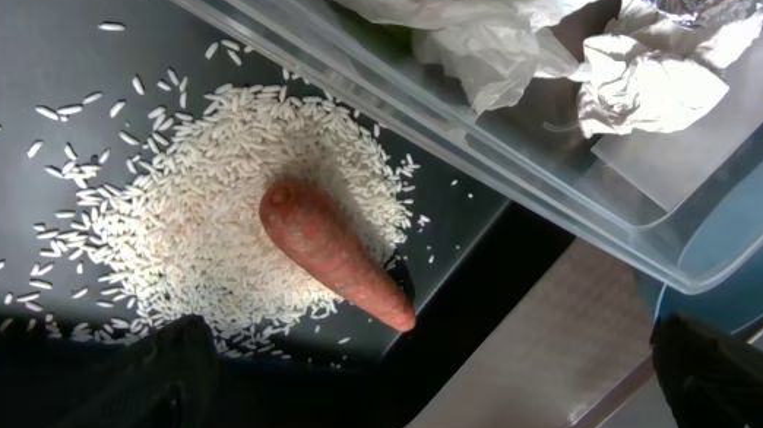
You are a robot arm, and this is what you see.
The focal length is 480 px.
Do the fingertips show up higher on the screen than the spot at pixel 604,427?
Yes.
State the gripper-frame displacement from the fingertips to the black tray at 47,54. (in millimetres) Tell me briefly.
Shift 118mm to the left, 41mm up and 75mm forward.
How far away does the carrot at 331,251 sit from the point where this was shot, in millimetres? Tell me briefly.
191mm, roughly.
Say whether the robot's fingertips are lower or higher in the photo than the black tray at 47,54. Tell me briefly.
In the photo, the robot's fingertips appear lower than the black tray at 47,54.
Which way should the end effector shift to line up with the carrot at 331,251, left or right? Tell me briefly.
Confirmed: left.
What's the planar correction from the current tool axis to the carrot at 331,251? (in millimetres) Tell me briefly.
Move 39mm to the left and 41mm down.
